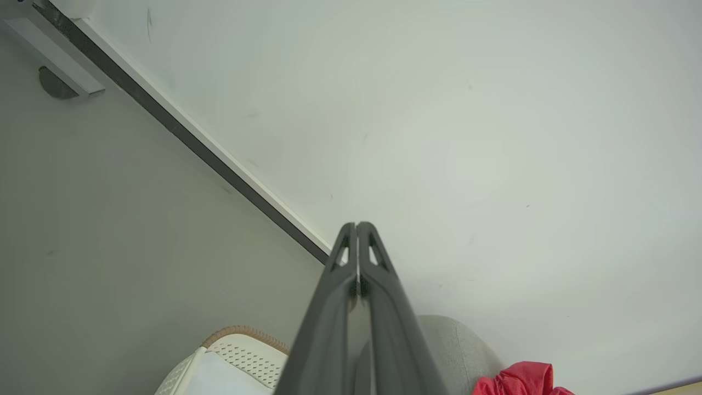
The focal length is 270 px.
How far is point x=261, y=80 away from point x=210, y=280? Answer in centimeters. Just the number.
44.2

Is point x=171, y=249 set back farther from the camera than point x=249, y=130? Yes or no?
No.

Find the distance between point x=295, y=104 and the camera. Answer in centimeters. Just the number.
59.3

